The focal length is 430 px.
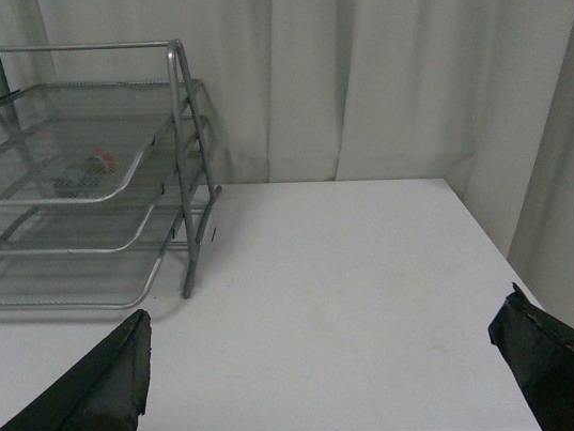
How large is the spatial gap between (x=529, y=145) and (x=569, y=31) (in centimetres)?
15.5

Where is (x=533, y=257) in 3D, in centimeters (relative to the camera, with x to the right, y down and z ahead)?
(41.9, 7.1, 73.2)

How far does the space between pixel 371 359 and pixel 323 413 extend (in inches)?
2.97

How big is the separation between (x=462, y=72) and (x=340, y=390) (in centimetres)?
50.3

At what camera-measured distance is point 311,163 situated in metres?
0.71

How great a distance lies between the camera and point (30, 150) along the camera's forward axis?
514 mm

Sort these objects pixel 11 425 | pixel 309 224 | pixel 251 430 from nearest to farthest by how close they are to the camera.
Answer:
1. pixel 11 425
2. pixel 251 430
3. pixel 309 224

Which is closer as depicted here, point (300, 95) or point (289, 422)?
point (289, 422)

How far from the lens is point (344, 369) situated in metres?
0.40

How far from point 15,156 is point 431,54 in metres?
0.57

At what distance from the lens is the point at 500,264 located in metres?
0.54

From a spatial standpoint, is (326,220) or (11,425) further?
(326,220)

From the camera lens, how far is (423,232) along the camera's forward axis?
1.971 feet

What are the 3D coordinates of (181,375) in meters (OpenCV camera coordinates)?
(-0.100, 0.151, 0.396)

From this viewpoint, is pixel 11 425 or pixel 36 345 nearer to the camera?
pixel 11 425

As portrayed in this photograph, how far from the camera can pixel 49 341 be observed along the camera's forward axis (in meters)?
0.43

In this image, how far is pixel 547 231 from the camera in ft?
2.29

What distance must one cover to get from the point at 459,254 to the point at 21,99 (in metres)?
0.66

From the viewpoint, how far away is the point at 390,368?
1.318ft

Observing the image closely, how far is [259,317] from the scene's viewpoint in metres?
0.46

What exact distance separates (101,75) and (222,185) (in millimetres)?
250

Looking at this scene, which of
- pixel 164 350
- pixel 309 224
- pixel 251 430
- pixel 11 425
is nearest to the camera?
pixel 11 425

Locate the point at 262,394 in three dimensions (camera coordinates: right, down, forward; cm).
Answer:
(-2.2, 16.0, 38.0)
